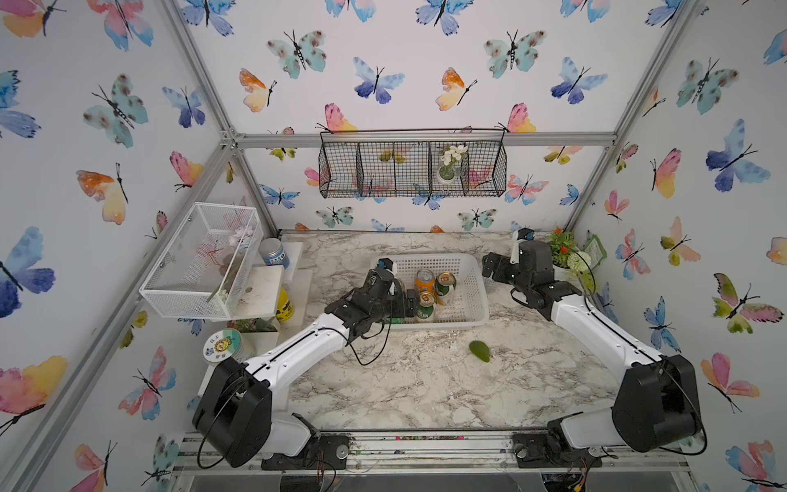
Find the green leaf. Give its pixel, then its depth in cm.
(481, 351), 91.1 cm
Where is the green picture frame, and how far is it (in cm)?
(595, 247), 110.4 cm
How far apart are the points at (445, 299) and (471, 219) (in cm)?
38.7
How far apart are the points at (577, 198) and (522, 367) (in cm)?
67.0
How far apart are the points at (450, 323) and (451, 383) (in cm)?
18.7
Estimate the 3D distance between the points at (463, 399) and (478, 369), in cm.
9.9
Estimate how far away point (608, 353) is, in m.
0.489
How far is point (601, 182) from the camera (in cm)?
106.0
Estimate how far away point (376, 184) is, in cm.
113.1
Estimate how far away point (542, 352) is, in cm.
91.8
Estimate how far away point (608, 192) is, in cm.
102.5
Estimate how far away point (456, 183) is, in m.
1.012
